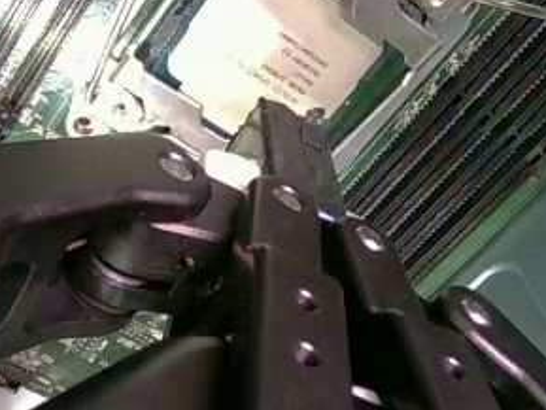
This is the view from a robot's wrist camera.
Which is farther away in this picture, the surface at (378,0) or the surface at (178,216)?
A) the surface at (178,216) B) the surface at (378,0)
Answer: B) the surface at (378,0)
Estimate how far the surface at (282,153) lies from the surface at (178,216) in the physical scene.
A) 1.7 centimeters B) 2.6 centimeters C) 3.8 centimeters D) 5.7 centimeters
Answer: C) 3.8 centimeters
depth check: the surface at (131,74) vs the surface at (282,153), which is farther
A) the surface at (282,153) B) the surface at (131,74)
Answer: B) the surface at (131,74)
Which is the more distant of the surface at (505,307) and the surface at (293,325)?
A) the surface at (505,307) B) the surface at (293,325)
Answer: A) the surface at (505,307)
